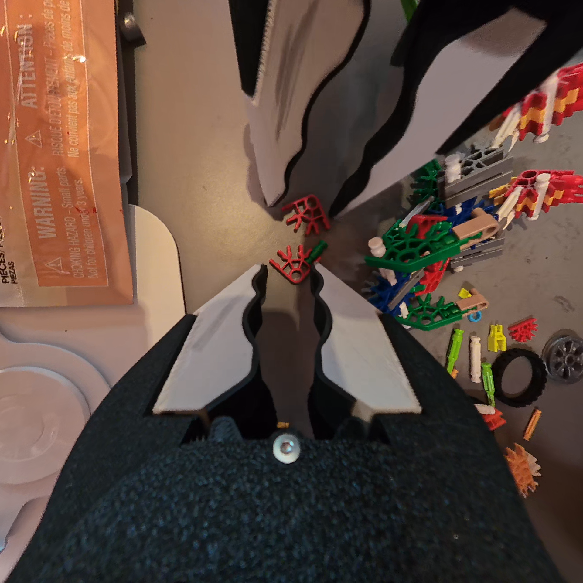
Guess how far the black tyre seen at column 519, row 377 is from the lens. [centimetres] Just the number. Answer: 19.1
Of the white tray seen at column 47, row 410 and the grey wheel hub seen at column 564, row 359, which has the smaller depth? Answer: white tray
Estimate the real-world distance between the short green rod seen at column 317, row 250 and the grey wheel hub seen at column 564, row 359. [centimetres] Just the number. Answer: 21.5
What's the distance from my viewpoint to the red corner connector seen at column 293, row 268 in centimetres? Just the number. Answer: 15.4
Length of the straight line joining the white tray seen at column 47, row 410 and the black tyre seen at column 519, row 377 in centimetres? Just the number. Answer: 31.3
Please determine how far apart the surface at column 305, row 198 and the red corner connector seen at column 293, row 268 are. [centimetres] Just the number. Answer: 4.3
Would you say the short green rod seen at column 317, row 250 lies more than 20 cm from where the camera is? Answer: No
